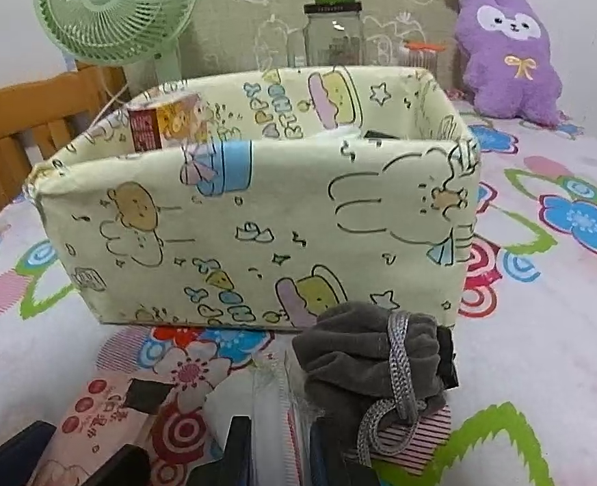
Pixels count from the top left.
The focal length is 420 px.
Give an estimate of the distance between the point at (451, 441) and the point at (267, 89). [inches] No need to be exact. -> 9 inches
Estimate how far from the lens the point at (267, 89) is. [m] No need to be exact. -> 0.28 metres
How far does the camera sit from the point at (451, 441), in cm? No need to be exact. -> 15 centimetres
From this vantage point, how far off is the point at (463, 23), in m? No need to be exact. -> 0.49 metres
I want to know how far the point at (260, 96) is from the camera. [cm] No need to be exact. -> 28 centimetres
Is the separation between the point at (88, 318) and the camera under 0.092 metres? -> no
